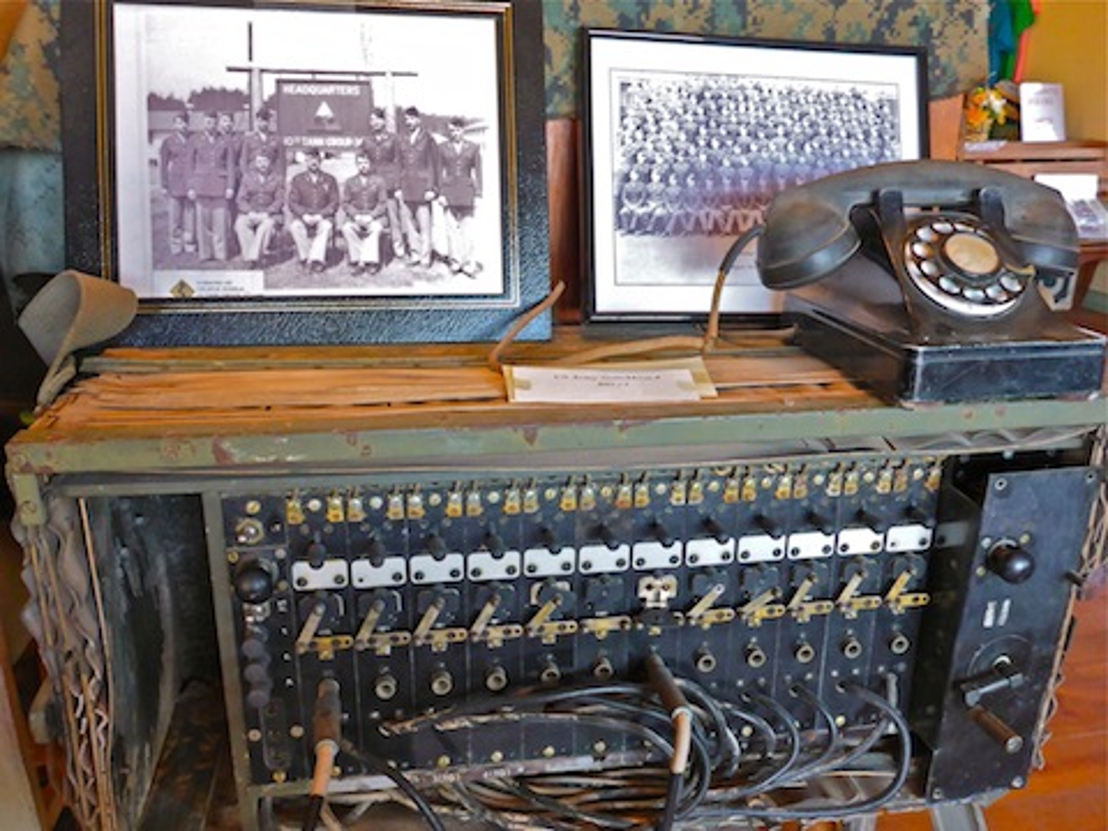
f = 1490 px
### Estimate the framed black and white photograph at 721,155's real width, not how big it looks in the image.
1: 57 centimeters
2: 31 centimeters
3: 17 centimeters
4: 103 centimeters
2: 31 centimeters

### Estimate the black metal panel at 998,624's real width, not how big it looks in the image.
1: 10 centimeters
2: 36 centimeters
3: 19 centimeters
1: 10 centimeters

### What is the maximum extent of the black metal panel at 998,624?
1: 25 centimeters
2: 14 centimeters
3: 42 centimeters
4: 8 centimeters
1: 25 centimeters

